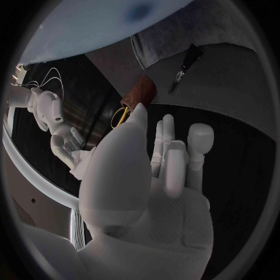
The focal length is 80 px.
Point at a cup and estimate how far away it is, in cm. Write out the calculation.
Position in the image: (140, 93)
Opposite edges: (131, 88), (149, 103)
Size in the image = sqrt((149 - 131)^2 + (103 - 88)^2) = 23 px
True size: about 8.1 cm
Depth = focal length * true size / size in the image = 80 * 8.1 / 23 = 28.2 cm
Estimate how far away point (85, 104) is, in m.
0.868
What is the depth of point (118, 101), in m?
1.055
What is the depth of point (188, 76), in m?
0.160
